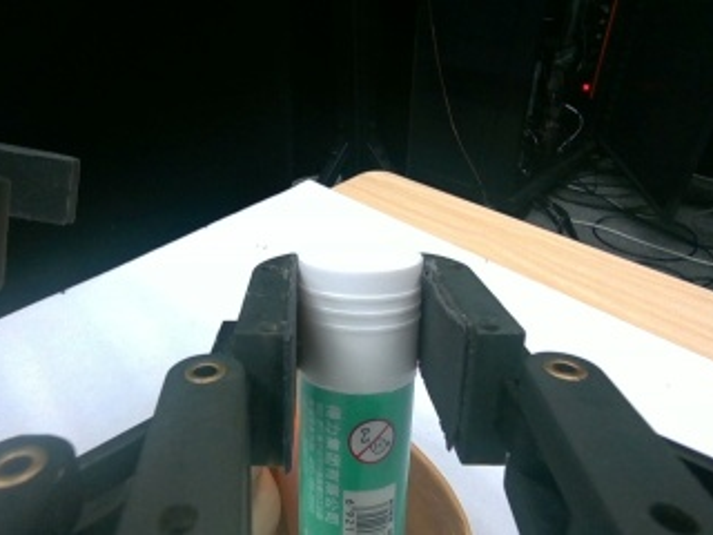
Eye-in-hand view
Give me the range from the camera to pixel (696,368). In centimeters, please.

I'd say 27.7 centimeters.

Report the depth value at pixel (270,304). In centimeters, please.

That's 7.0 centimeters.

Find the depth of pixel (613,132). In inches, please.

The camera is 66.9 inches from pixel (613,132).

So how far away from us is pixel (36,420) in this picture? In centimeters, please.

Looks like 24.8 centimeters.

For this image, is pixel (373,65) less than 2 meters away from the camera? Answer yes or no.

Yes

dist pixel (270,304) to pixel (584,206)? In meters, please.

approx 1.792 meters

